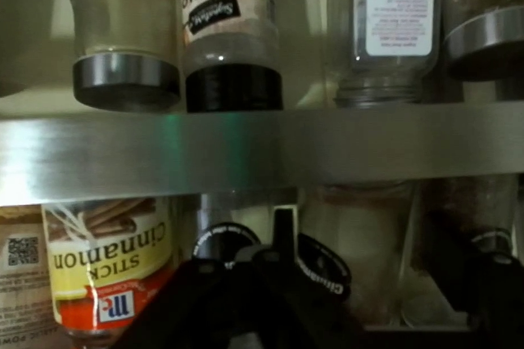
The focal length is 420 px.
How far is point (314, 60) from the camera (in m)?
0.23
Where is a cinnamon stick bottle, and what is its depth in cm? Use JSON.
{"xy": [112, 251], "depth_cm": 14.2}
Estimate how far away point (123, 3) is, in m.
0.17
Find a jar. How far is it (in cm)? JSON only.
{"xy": [125, 68], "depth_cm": 16.5}
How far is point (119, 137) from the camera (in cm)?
12.4
